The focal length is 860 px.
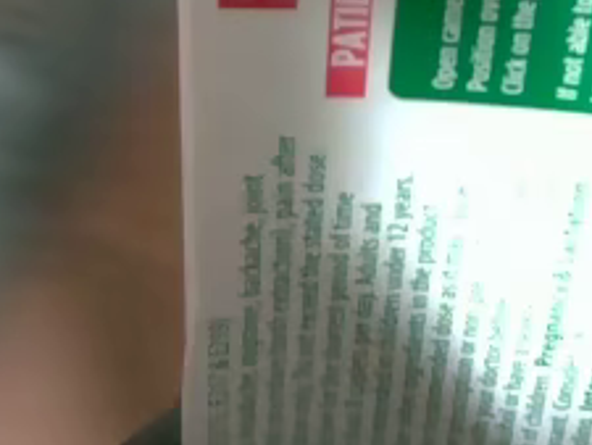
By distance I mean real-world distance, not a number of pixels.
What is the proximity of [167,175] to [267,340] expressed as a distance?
46.8cm

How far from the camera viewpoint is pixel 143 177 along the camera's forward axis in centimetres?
52.1

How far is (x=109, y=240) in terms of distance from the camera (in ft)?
1.659

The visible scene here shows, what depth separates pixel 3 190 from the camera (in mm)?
467

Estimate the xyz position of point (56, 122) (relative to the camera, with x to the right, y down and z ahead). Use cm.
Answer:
(-13.0, -5.7, 49.8)

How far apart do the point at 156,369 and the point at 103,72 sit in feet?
0.574

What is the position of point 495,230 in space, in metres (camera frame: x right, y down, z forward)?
(0.014, 0.001, 0.060)

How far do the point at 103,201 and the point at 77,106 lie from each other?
5.7cm

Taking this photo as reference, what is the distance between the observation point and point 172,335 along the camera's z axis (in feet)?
1.647

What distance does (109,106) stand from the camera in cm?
52.4

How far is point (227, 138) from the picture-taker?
58mm

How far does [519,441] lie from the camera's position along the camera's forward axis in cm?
6.7

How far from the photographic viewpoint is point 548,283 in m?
0.061

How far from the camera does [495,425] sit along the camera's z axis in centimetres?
6.7

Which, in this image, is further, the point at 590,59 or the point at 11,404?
the point at 11,404

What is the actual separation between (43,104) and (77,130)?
0.030m

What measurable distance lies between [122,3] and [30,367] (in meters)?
0.212

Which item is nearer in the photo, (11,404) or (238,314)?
(238,314)

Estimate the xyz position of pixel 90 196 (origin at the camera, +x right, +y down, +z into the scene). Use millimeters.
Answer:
(-113, -17, 509)

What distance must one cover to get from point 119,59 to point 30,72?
0.058m

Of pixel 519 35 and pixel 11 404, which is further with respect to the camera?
pixel 11 404
